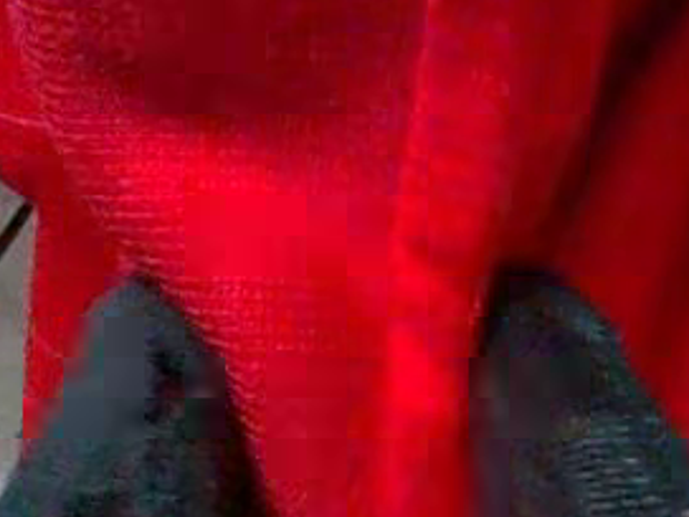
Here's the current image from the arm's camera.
(1) Depth to point (333,447), please.
Solution: About 7.9 cm
(2) Kindly provide the distance between point (449,231) and point (444,356).
Solution: About 0.9 cm
(3) how far away is point (444,356) from the camera in this shot
Solution: About 7.6 cm
